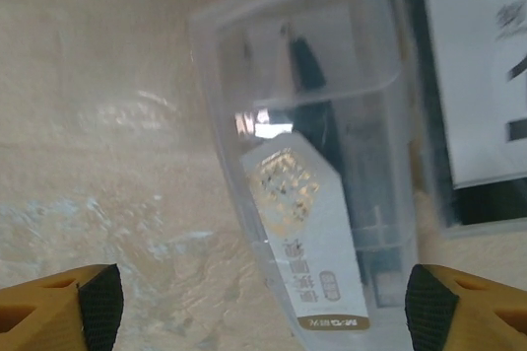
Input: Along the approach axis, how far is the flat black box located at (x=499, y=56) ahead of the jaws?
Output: 8 millimeters or so.
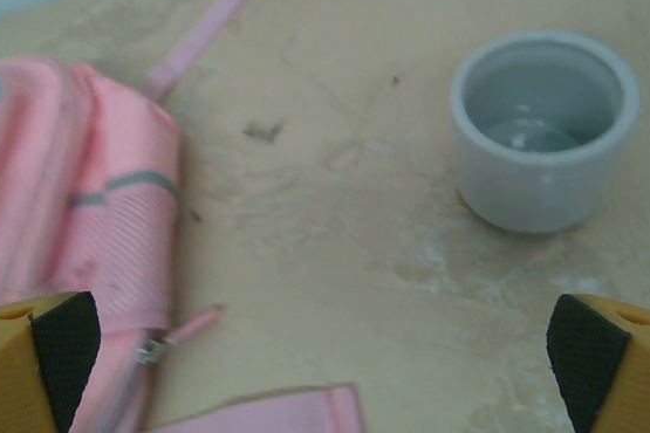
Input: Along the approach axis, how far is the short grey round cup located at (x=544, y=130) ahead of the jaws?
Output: 166 millimeters or so.
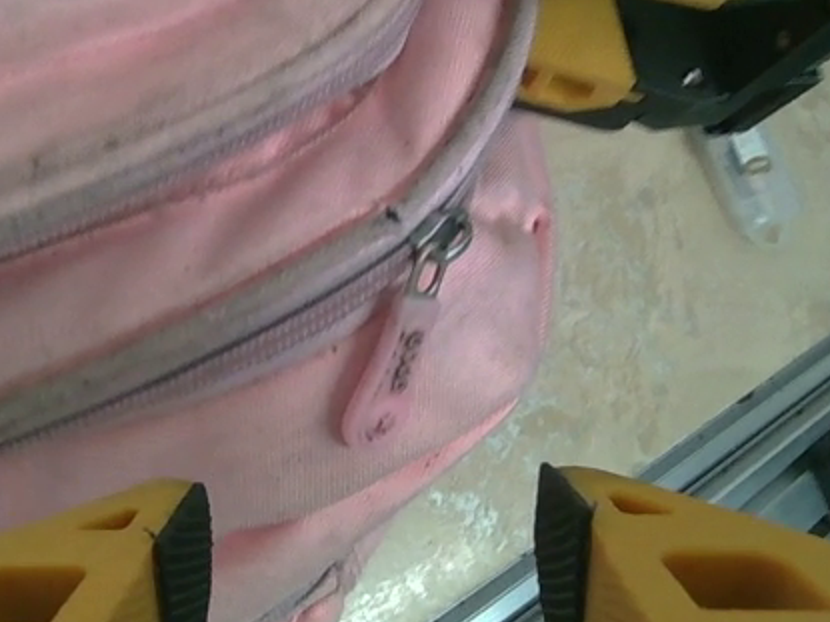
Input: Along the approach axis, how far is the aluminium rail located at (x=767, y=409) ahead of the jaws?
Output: 240 millimeters or so.
